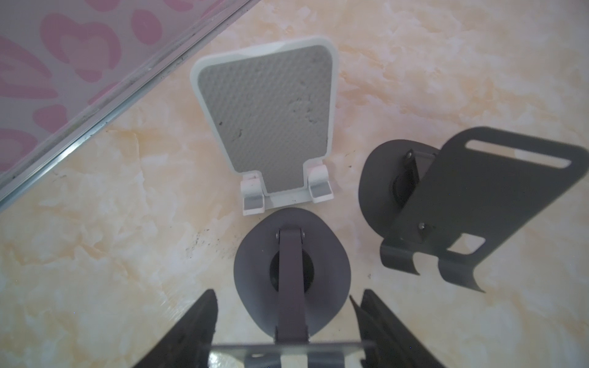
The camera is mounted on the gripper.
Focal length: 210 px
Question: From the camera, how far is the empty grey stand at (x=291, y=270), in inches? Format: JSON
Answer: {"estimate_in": 4.7}

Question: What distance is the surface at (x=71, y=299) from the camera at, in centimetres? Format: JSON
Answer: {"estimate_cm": 15.8}

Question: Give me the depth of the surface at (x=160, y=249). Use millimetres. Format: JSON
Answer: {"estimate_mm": 164}

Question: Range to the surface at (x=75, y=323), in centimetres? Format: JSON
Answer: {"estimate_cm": 15.3}

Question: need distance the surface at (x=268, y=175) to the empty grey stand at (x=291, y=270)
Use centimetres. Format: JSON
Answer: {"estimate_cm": 5.9}

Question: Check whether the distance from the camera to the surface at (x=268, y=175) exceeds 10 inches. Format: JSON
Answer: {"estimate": false}

